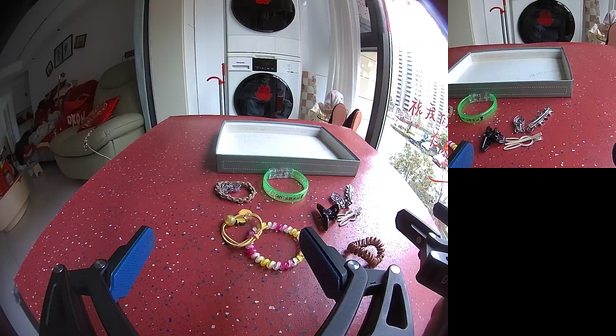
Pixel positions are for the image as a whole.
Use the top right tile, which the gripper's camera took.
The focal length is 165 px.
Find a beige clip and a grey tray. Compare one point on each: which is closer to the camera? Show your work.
Beige clip: pixel (523, 141), depth ≈ 22.1 cm
Grey tray: pixel (504, 91), depth ≈ 30.6 cm
Comparison: 22.1 < 30.6
Answer: beige clip
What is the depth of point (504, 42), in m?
1.236
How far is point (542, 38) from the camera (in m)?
1.387
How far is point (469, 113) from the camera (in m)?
0.278
